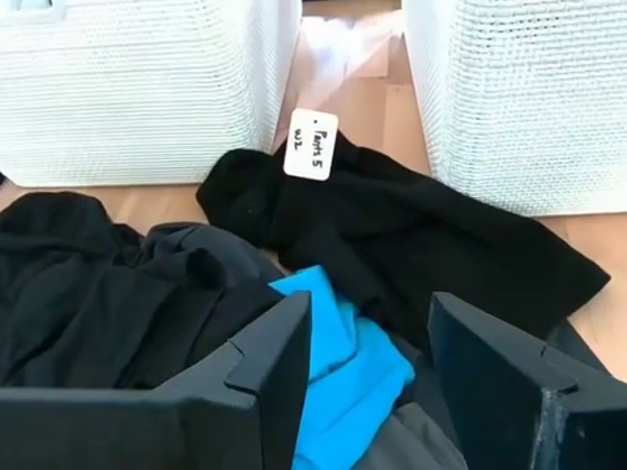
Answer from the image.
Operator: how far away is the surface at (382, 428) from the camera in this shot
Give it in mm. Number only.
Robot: 225
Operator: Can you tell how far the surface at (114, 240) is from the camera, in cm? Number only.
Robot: 30.1
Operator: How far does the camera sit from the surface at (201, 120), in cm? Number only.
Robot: 32.5
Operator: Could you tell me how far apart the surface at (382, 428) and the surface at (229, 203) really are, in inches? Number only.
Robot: 8.1
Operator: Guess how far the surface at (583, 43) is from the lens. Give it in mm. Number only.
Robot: 197
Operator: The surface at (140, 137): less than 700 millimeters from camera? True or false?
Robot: True
